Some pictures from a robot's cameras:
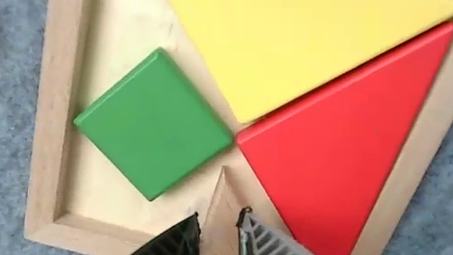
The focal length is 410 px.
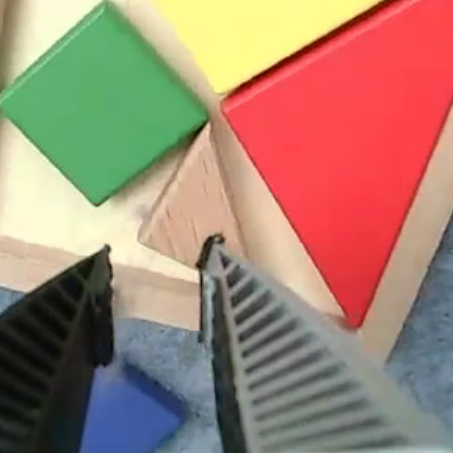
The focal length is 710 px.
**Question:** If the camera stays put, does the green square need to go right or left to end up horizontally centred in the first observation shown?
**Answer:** Right.

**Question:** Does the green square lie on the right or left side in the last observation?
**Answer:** Left.

